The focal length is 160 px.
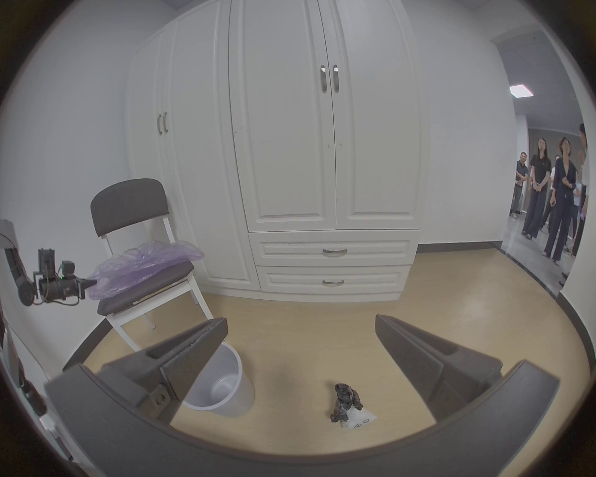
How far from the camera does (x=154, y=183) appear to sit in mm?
589

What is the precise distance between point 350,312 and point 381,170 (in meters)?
0.702

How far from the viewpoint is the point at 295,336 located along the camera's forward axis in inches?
27.23

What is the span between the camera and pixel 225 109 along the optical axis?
512 mm

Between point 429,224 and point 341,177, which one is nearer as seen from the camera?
point 341,177

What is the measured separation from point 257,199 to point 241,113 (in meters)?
0.362

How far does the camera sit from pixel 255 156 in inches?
23.16

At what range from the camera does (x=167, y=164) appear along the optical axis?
2.067ft

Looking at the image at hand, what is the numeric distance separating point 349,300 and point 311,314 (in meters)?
0.231

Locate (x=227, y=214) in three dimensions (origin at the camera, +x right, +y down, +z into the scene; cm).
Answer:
(-32.7, -11.5, 71.0)

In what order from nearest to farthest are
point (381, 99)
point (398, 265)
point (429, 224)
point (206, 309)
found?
point (381, 99) → point (206, 309) → point (398, 265) → point (429, 224)

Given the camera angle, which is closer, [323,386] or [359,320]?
[323,386]

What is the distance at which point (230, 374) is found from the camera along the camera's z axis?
48.9 centimetres

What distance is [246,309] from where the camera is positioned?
0.865 meters

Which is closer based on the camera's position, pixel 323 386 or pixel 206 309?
pixel 323 386

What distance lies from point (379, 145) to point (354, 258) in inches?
19.20

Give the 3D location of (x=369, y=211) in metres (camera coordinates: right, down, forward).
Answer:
(0.296, -0.114, 0.627)

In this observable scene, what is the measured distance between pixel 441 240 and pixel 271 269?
1.508 metres

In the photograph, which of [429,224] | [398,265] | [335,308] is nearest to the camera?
[398,265]

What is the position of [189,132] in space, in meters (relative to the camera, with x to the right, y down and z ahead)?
(-0.490, -0.480, 0.560)

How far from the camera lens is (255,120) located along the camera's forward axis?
526 millimetres

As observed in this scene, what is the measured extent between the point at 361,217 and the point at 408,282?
0.681 meters

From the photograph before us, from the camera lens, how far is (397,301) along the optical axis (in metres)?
0.810
